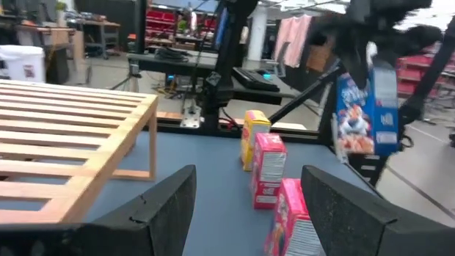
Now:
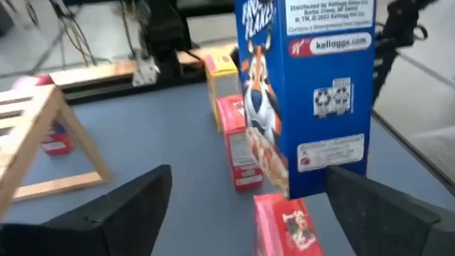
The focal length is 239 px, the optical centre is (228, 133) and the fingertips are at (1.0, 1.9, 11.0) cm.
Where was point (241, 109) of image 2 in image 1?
[273, 139]
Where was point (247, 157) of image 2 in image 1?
[273, 174]
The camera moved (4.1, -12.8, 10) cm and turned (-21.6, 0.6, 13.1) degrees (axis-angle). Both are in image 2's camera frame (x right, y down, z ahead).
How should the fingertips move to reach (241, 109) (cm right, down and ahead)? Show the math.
Match in image 1: (273, 139)
Lens distortion: small
Without the rotation = (273, 139) rotated by (21.6, -0.6, -13.1) degrees = (263, 35)
Parallax in y = 35 - 109 = -74 px
Pixels from centre = 35 - 133 = -98 px
Depth = (focal length * move down - pixels from centre * move ahead) / parallax = (239 * (-12.8) - (-98) * 10) / (-74) = (-3059.2 - (-980)) / (-74) = -2079.2 / (-74) = 28.1 cm
Right of the camera = (x - centre x) * depth / focal length = (241 - 228) * 28.1 / 239 = 1.5 cm
Down from the camera = (y - centre y) * depth / focal length = (109 - 133) * 28.1 / 239 = -2.8 cm
From the fingertips = (right, down, depth) - fingertips = (1.5, -2.8, 28.1) - (1.0, 1.9, 11.0) = (0.5, -4.7, 17.1) cm
Between the fingers? no
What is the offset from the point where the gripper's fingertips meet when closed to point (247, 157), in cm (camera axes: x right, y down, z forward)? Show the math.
Match in image 1: (273, 174)
Lens distortion: small
Without the rotation = (273, 174) rotated by (21.6, -0.6, -13.1) degrees = (269, 72)
Parallax in y = 72 - 157 = -85 px
Pixels from centre = 72 - 133 = -61 px
Depth = (focal length * move down - pixels from centre * move ahead) / parallax = (239 * (-12.8) - (-61) * 10) / (-85) = (-3059.2 - (-610)) / (-85) = -2449.2 / (-85) = 28.8 cm
Right of the camera = (x - centre x) * depth / focal length = (247 - 228) * 28.8 / 239 = 2.3 cm
Down from the camera = (y - centre y) * depth / focal length = (157 - 133) * 28.8 / 239 = 2.9 cm
From the fingertips = (right, down, depth) - fingertips = (2.3, 2.9, 28.8) - (1.0, 1.9, 11.0) = (1.3, 1.0, 17.8) cm
Between the fingers? no
